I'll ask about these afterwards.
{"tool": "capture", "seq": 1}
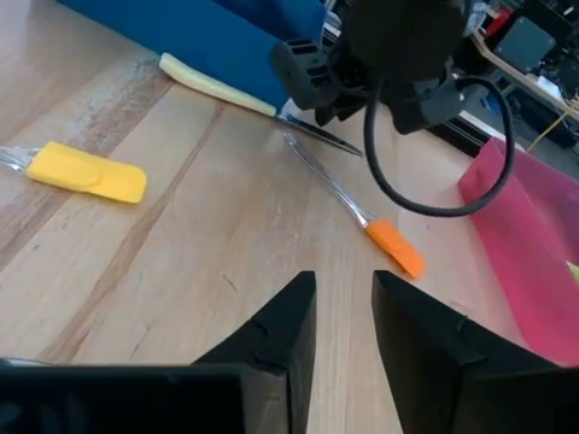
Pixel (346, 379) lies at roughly 0.23 meters from the camera.
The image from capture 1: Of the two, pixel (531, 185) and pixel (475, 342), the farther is pixel (531, 185).
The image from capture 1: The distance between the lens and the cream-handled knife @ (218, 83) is 0.35 meters.
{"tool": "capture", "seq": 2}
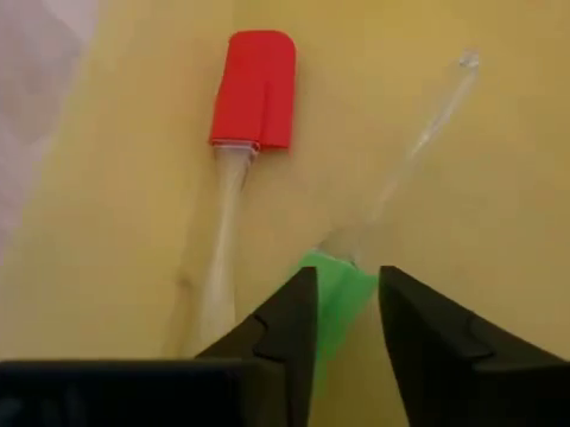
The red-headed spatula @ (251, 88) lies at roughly 0.16 meters from the camera.
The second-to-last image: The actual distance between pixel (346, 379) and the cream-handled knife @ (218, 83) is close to 0.27 meters.
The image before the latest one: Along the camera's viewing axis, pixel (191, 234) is 0.25 meters out.
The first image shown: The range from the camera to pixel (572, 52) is 2.13 meters.
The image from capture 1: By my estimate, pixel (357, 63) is 0.30 meters from the camera.
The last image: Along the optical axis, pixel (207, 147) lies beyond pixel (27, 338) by 0.03 meters.
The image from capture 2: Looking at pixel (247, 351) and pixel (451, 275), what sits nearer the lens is pixel (247, 351).
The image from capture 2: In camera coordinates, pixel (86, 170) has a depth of 0.17 meters.
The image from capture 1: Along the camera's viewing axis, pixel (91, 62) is 0.31 meters out.
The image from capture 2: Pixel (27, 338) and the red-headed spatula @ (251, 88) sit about 0.13 meters from each other.
